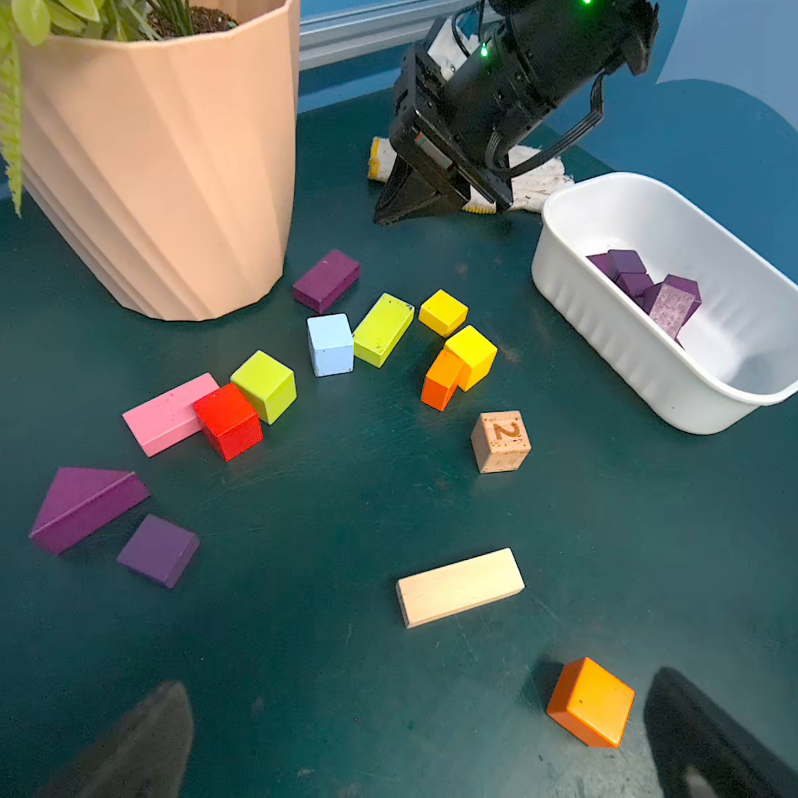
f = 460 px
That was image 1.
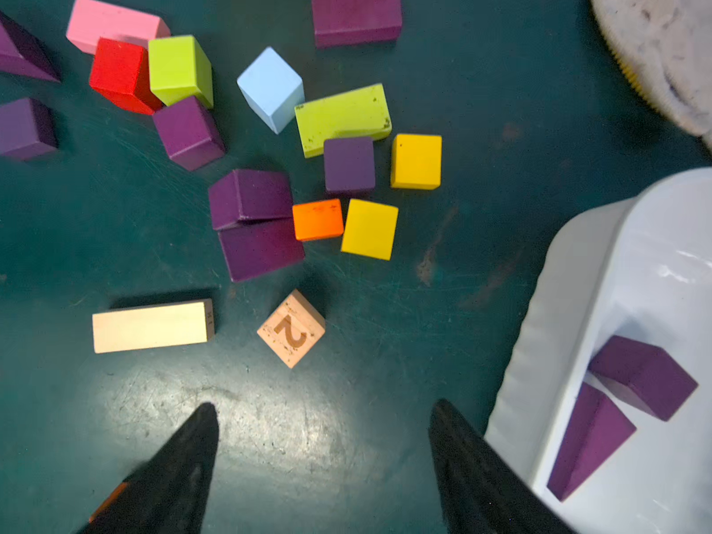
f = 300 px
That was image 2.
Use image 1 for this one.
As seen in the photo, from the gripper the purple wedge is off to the left.
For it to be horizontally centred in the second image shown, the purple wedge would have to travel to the left.
